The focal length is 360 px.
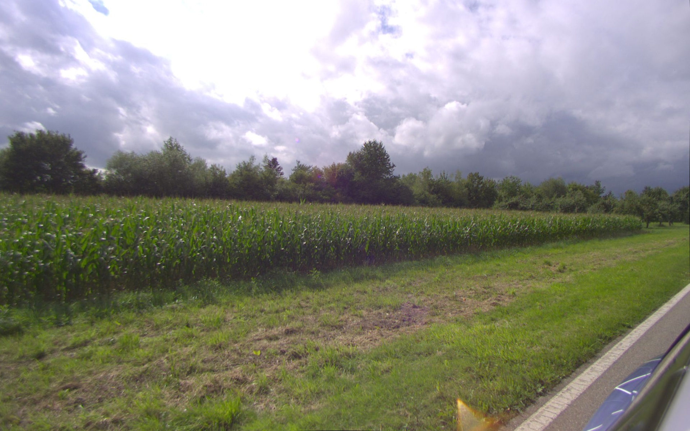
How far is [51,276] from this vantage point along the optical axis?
630 centimetres

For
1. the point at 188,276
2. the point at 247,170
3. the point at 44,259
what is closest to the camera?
the point at 44,259

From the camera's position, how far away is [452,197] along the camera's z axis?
243 feet

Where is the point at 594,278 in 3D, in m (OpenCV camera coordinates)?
(6.16, 1.58, 8.67)

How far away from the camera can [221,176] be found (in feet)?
184

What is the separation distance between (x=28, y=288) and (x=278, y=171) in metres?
67.6

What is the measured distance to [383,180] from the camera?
60.6m

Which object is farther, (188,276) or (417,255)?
(417,255)

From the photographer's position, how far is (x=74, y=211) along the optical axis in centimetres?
762

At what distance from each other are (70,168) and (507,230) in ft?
193

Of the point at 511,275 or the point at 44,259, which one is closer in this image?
the point at 44,259

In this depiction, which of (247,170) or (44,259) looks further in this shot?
(247,170)

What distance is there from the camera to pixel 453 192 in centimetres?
7393

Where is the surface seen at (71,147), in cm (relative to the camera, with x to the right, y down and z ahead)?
(-3908, -890, 5178)

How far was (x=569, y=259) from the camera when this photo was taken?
43.1ft

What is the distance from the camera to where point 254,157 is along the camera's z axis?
2537 inches

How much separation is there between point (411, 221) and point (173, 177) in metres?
49.1

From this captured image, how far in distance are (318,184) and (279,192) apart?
757cm

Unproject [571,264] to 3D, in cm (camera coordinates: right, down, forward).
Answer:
(780, 173, 1201)

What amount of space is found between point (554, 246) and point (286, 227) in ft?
44.5

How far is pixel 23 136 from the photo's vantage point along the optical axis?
4748 centimetres

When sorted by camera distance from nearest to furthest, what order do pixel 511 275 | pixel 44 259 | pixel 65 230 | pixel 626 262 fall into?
pixel 44 259 → pixel 65 230 → pixel 511 275 → pixel 626 262

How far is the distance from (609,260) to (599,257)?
1.16m
